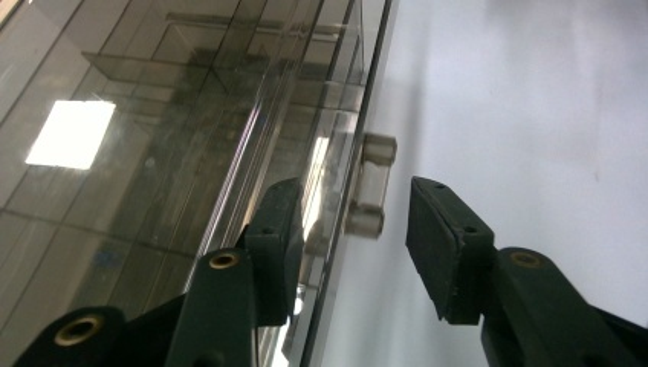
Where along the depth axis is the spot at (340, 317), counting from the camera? Roughly 6.8 in.
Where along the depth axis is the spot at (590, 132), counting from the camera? Roughly 7.8 in.
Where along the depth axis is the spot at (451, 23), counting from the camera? Roughly 9.4 in.
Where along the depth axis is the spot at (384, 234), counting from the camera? Roughly 7.4 in.
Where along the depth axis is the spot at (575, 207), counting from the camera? Roughly 7.2 in.
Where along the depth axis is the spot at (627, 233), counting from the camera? Roughly 6.9 in.
